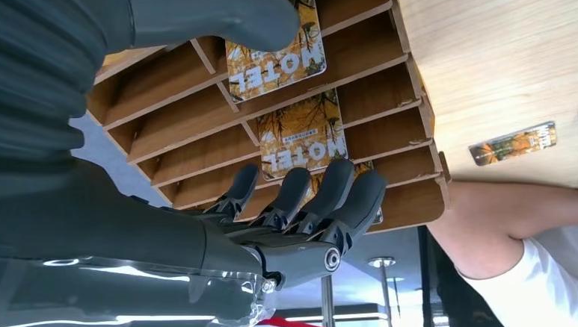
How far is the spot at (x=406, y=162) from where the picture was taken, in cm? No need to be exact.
~20 centimeters

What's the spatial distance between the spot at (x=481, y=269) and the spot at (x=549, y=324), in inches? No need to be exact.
~4 inches

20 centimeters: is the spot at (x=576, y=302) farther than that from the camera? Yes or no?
yes

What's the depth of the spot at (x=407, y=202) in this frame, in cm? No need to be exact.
~21 centimeters

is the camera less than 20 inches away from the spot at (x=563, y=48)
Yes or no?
yes

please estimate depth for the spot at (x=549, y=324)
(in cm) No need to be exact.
~39 centimeters

